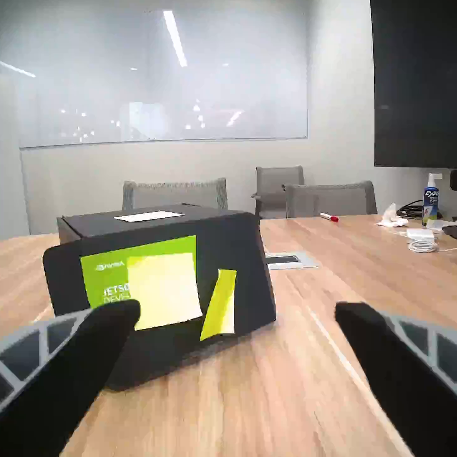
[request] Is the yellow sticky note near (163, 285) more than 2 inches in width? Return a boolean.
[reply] True
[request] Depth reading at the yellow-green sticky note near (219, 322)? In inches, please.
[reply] 14.1 inches
